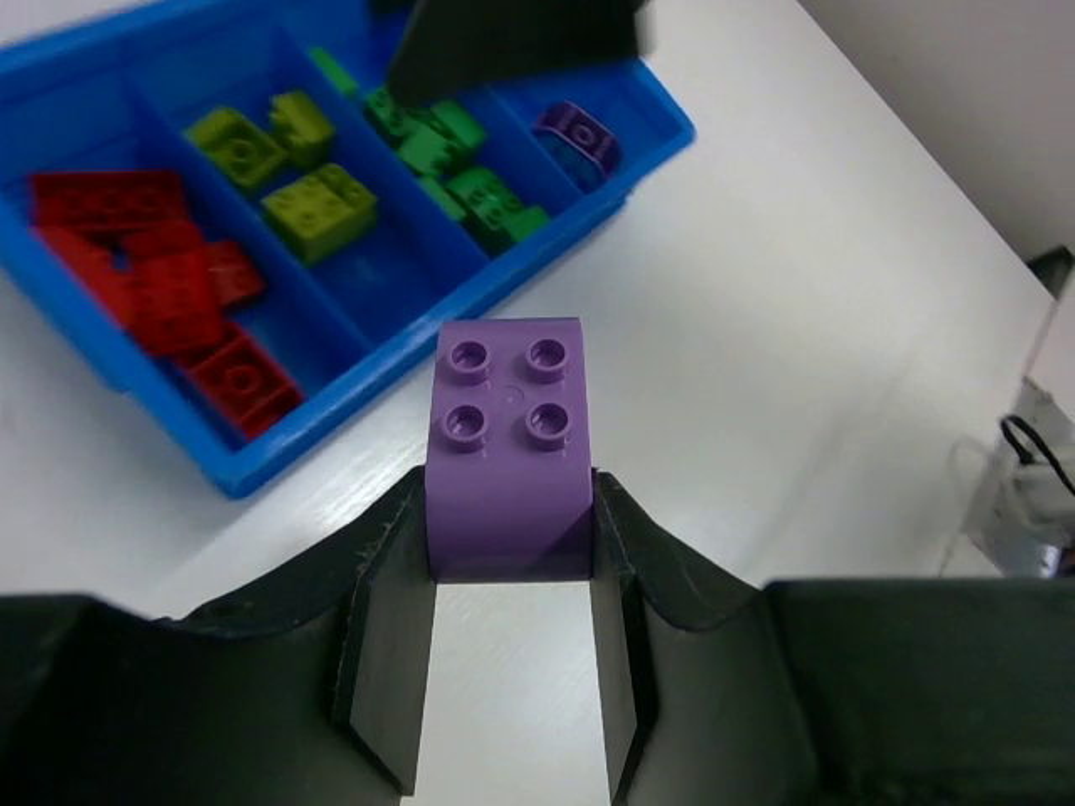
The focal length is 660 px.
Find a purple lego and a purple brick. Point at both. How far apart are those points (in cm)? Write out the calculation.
Purple lego: at (509, 486), depth ≈ 12.9 cm
Purple brick: at (568, 121), depth ≈ 42.4 cm
Difference across the image ≈ 20.0 cm
Depth difference = 42.4 − 12.9 = 29.5 cm
Total distance = √(difference across the image² + depth difference²) = √(20.0² + 29.5²) = 35.6 cm
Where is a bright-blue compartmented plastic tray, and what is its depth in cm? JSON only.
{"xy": [98, 96], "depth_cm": 30.1}
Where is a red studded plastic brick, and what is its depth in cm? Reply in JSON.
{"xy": [106, 205], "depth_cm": 30.8}
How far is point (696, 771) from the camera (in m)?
0.058
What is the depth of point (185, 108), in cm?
34.7
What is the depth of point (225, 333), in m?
0.304
